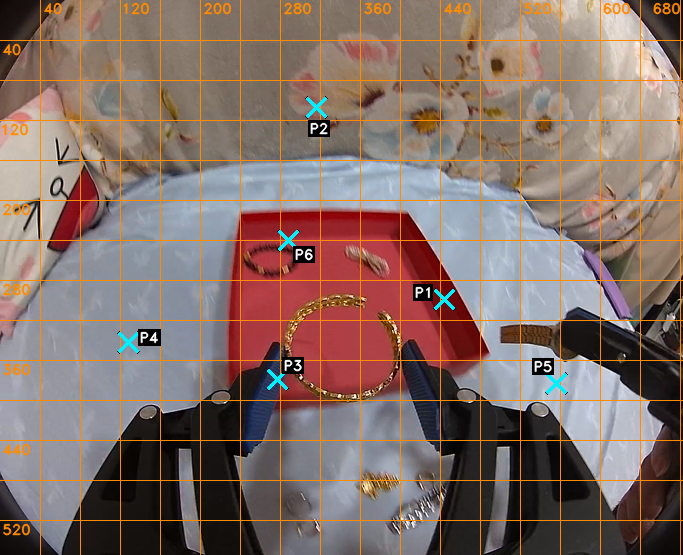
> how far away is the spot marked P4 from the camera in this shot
0.215 meters
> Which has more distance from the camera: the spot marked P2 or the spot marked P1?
the spot marked P2
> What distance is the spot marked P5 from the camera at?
0.257 meters
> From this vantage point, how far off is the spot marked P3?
0.103 meters
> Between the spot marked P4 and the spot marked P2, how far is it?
0.453 meters
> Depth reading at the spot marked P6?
0.363 meters
